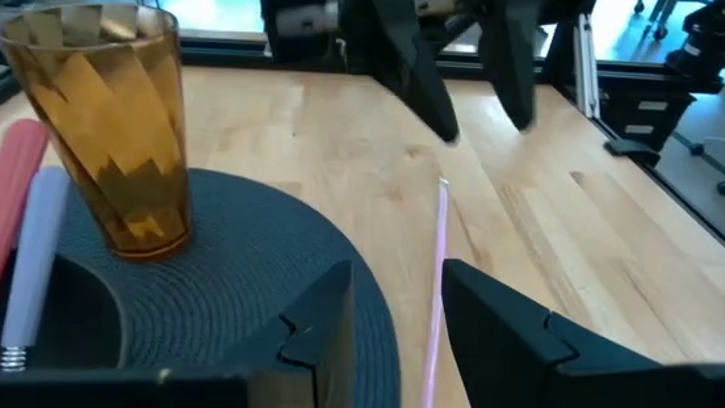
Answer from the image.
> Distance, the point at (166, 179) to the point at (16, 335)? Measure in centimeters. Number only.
12.1
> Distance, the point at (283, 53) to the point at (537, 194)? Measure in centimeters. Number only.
29.7
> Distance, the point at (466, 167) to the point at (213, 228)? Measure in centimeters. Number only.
26.0
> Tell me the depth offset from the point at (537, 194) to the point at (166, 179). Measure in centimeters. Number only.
-14.2
